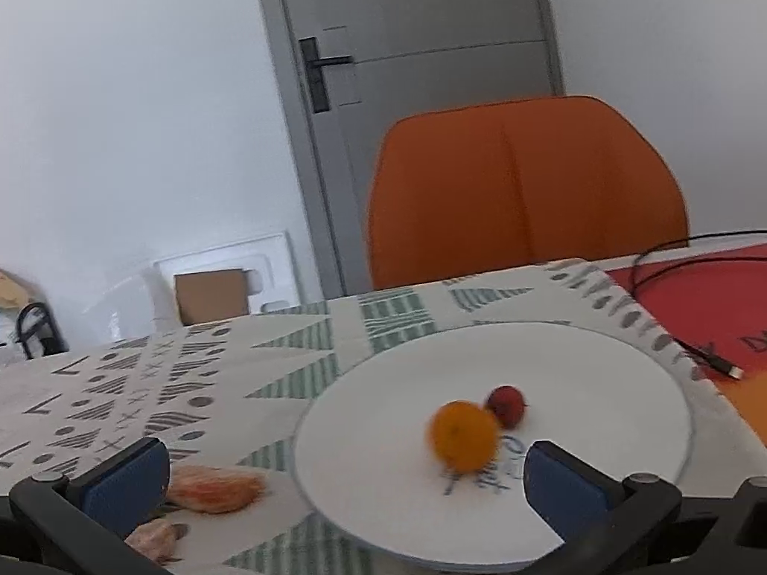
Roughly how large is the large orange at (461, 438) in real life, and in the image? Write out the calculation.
Actual size ≈ 3.4 cm
Opposite edges: (441, 459), (489, 411)
Size in the image = √((489 - 441)² + (459 - 411)²) = 68 px
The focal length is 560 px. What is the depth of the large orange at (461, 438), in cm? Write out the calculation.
Depth = focal length × actual size / size in the image = 560 × 3.4 / 68 = 28.0 cm
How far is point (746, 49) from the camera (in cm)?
68.0
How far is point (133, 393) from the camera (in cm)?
44.6
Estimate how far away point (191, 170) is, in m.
1.658
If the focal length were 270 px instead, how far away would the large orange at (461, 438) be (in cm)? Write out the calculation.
Depth = focal length × actual size / size in the image = 270 × 3.4 / 68 = 13.5 cm
